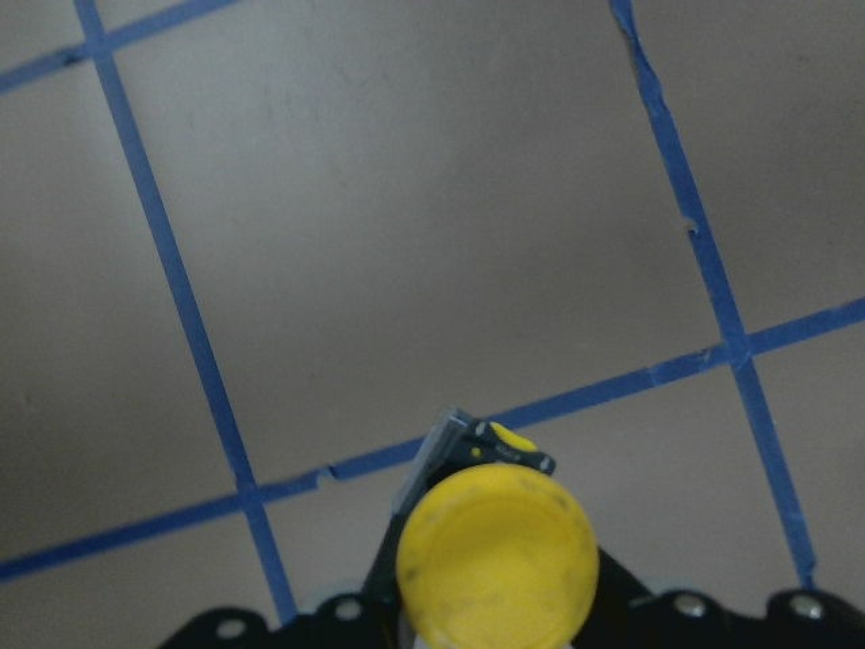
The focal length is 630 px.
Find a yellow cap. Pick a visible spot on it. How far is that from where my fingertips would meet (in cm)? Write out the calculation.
Where the fingertips would meet: at (481, 551), depth ≈ 16.0 cm
Yellow cap: at (496, 555), depth ≈ 12.5 cm
Forward = object depth - fingertip depth = 12.5 - 16.0 = -3.5 cm
Right of the fingertips ≈ 0.0 cm
Down from the fingertips ≈ -1.2 cm
Total distance = sqrt(forward^2 + right^2 + down^2) = sqrt((-3.5)^2 + 0.0^2 + (-1.2)^2) = 3.7 cm
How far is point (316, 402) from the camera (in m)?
0.306
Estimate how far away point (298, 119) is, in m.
0.304
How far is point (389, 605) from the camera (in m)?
0.119
